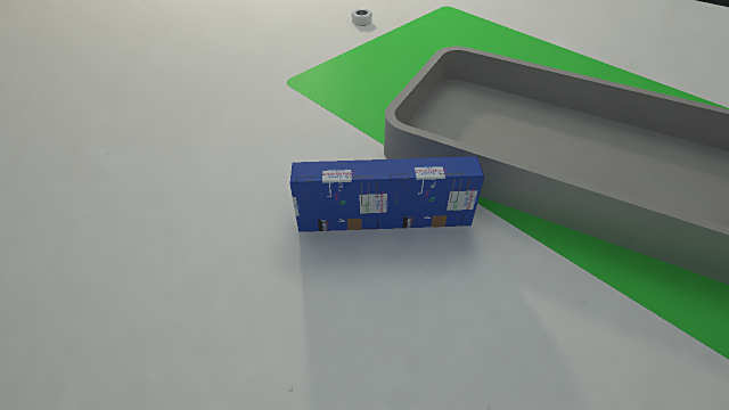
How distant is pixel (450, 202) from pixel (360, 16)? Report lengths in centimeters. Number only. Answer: 28.8
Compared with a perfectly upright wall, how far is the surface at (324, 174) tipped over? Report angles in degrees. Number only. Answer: 89
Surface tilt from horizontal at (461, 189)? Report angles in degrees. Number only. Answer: 90
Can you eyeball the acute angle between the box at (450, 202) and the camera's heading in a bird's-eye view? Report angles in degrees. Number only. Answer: 88
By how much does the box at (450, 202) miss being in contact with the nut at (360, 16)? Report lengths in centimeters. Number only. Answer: 26.6
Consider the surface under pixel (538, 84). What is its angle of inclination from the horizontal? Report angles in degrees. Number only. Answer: 90
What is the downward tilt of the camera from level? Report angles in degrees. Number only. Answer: 47
